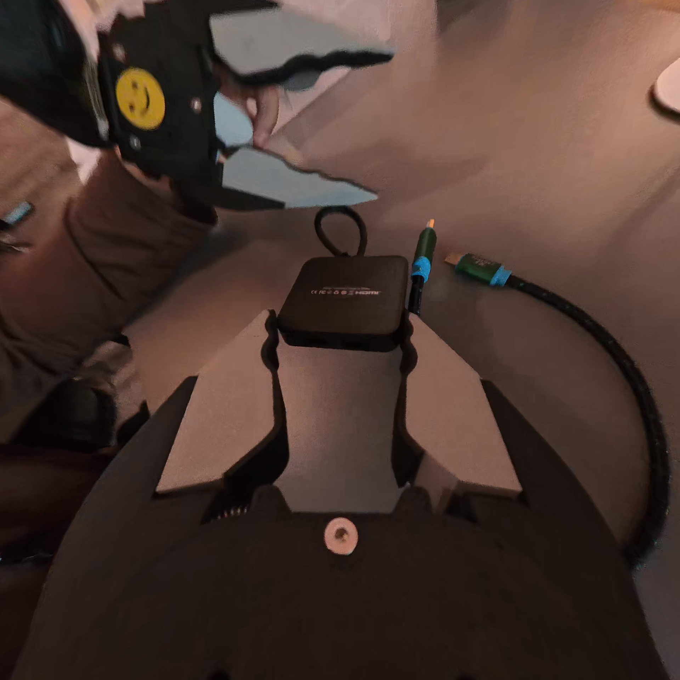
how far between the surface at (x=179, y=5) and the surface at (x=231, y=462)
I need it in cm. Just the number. 22.4
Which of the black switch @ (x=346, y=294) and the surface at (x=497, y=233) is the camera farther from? surface at (x=497, y=233)
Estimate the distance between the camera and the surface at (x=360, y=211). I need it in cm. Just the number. 25.3
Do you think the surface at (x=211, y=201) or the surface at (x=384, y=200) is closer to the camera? surface at (x=211, y=201)
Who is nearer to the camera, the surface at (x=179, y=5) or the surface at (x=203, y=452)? surface at (x=203, y=452)
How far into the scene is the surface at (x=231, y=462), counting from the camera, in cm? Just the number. 6.5
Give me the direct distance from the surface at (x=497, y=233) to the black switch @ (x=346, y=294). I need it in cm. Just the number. 14.2
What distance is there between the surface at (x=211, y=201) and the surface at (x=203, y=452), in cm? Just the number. 17.1
